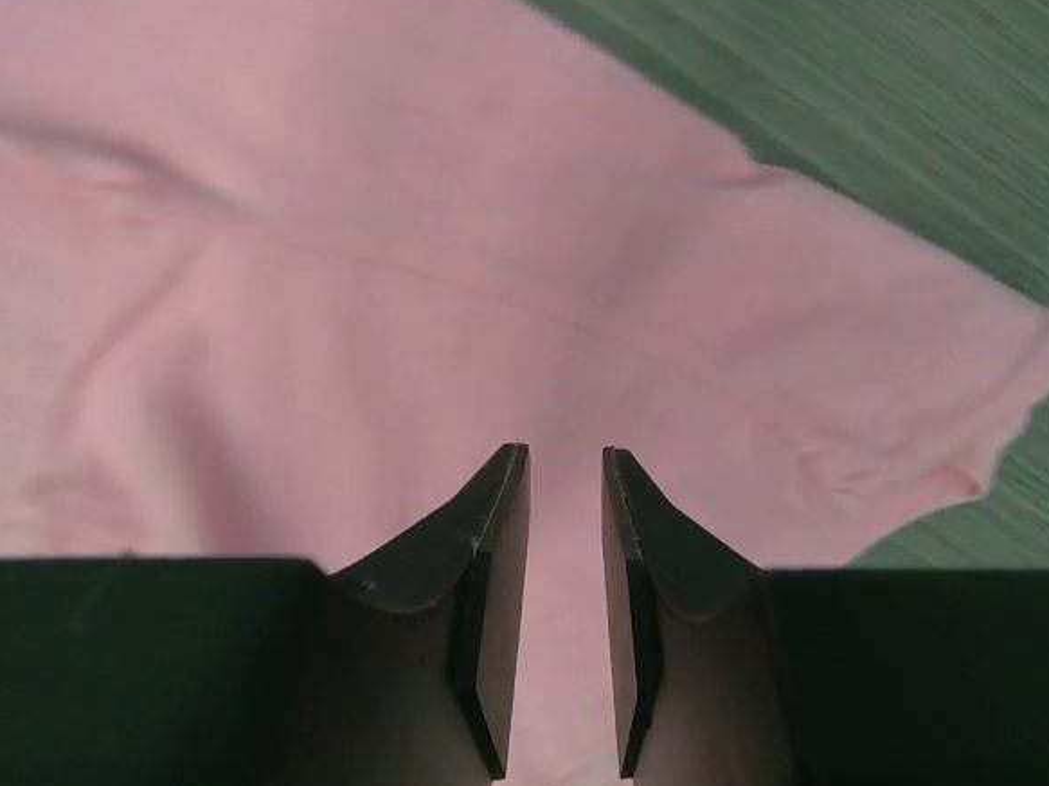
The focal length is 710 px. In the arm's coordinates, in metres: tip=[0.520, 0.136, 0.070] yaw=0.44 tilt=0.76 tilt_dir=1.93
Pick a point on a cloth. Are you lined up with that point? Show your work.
Cloth: at (447, 218)
Spot straight below the gripper: (550, 422)
Offset right in the picture ≈ -0.028 m
Offset up in the picture ≈ 0.055 m
Picture right, in the arm's axes = (cos(yaw), sin(yaw)) = (cos(0.44), sin(0.44)) = (0.905, 0.426)
Picture up, in the arm's axes = (-sin(yaw), cos(yaw)) = (-0.426, 0.905)
Move = offset right × picture right + offset up × picture up = -0.028 × (0.905, 0.426) + 0.055 × (-0.426, 0.905) = (-0.049, 0.038) m
New position = tip + move = (0.520, 0.136) + (-0.049, 0.038) = (0.471, 0.174) m
Length of the move = √((-0.049)² + 0.038²) = 0.062 m
Lined up (within 0.02 m)? 0.062 ≥ 0.02, so no
